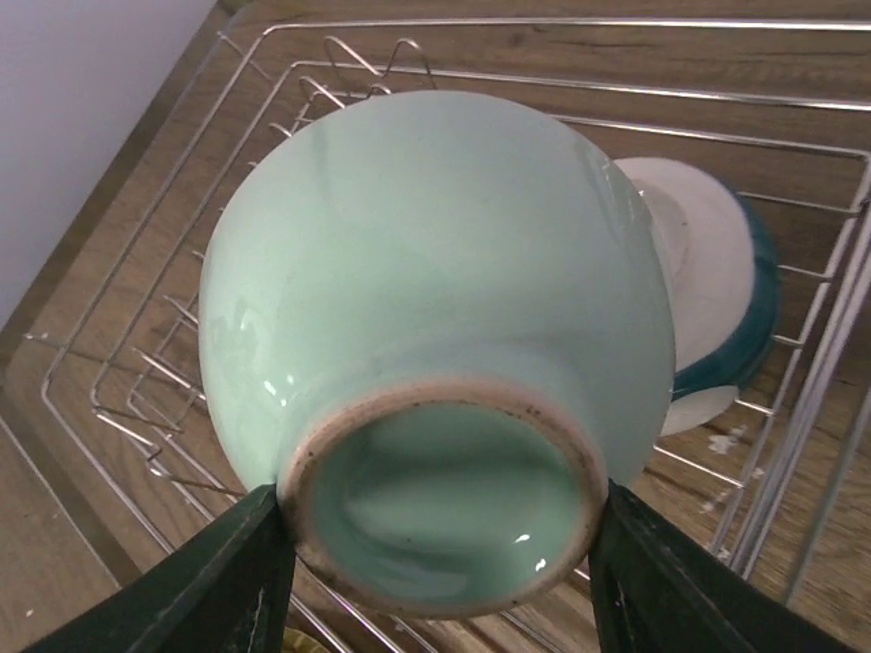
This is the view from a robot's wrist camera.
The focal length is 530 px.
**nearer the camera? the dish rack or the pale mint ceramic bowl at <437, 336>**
the pale mint ceramic bowl

